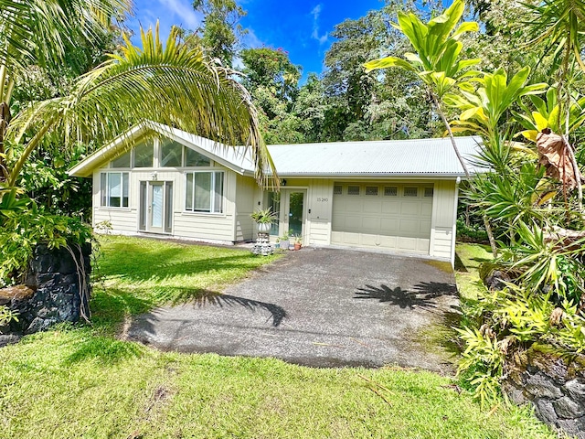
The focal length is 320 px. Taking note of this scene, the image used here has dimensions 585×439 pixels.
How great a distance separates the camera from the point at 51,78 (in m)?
3.15

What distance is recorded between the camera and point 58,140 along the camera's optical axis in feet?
13.2

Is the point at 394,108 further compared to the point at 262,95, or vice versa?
the point at 262,95

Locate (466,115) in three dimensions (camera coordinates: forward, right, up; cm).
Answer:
(303, 165, 99)

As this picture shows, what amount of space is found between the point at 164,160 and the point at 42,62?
10158mm

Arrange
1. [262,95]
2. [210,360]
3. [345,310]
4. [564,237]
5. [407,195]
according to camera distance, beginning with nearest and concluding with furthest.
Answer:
1. [564,237]
2. [210,360]
3. [345,310]
4. [407,195]
5. [262,95]

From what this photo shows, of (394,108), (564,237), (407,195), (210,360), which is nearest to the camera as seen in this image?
(564,237)

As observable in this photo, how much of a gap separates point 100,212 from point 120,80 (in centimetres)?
1182

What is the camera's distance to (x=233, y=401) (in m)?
2.63

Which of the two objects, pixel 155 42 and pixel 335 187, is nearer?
pixel 155 42

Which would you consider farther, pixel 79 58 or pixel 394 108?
pixel 394 108

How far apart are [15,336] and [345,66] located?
2405 centimetres

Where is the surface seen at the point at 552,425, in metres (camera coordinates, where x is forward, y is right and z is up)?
(2.37, 1.93, -1.53)

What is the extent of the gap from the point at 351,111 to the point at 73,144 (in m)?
21.9

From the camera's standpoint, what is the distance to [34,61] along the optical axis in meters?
2.95

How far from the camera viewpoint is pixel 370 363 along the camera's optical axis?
337 centimetres

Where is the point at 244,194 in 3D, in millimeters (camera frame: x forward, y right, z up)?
(11680, -1757, 920)

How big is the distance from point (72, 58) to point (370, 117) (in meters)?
20.9

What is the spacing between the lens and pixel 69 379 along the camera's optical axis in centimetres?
286

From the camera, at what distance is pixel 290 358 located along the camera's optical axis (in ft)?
11.3

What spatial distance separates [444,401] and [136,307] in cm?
419

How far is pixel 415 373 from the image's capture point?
3139 millimetres

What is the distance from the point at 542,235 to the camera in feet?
9.09
